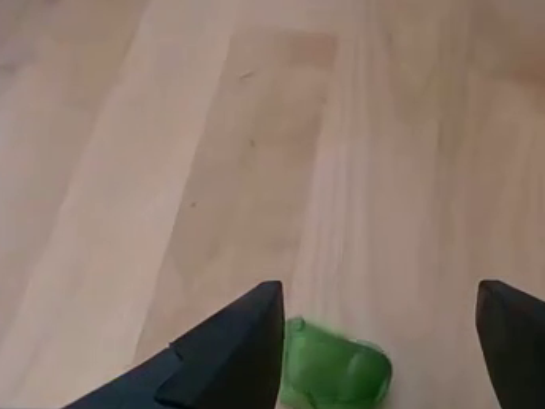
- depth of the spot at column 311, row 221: 0.187 metres
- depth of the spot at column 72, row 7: 0.268 metres
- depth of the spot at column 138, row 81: 0.235 metres
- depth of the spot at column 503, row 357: 0.088 metres
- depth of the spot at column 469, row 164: 0.189 metres
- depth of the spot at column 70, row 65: 0.246 metres
